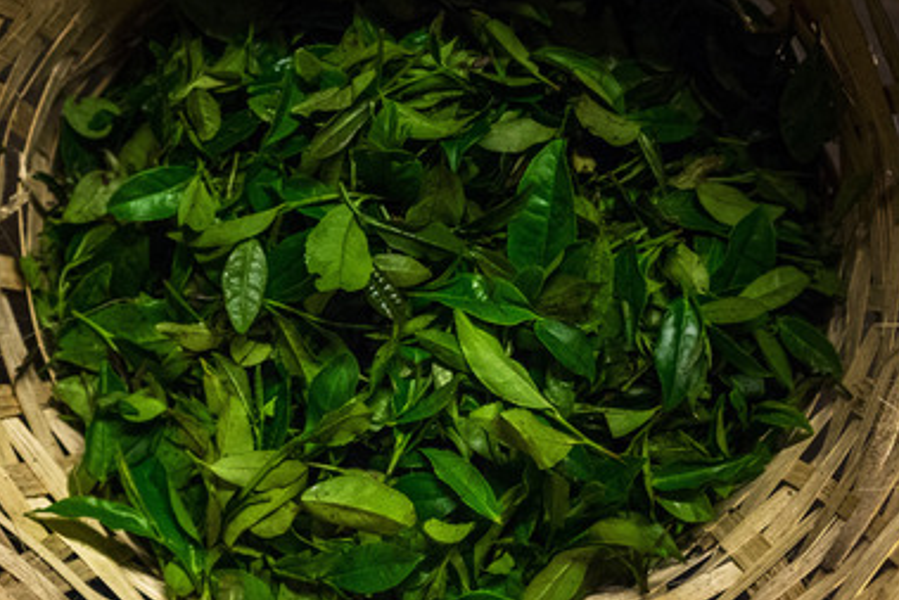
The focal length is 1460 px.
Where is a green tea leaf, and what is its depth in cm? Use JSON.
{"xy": [544, 212], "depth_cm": 59.5}
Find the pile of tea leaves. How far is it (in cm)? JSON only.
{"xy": [435, 271], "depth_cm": 62.3}
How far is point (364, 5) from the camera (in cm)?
65.6
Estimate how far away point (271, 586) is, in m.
0.617
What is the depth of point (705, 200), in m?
0.621
